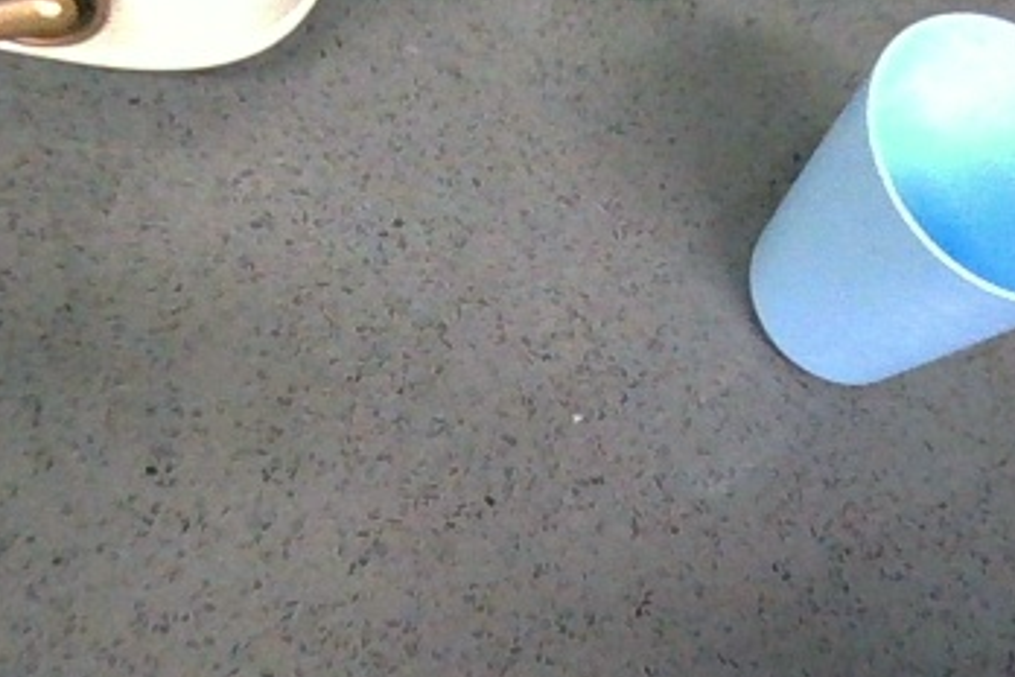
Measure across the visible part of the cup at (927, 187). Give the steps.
Real size ≈ 7.1 cm
Endpoints: (878, 64), (988, 337)
Apparent size = √((988 - 878)² + (337 - 64)²) = 294 px
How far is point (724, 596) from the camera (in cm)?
30.8
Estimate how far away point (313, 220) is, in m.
0.301
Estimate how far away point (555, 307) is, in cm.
31.7
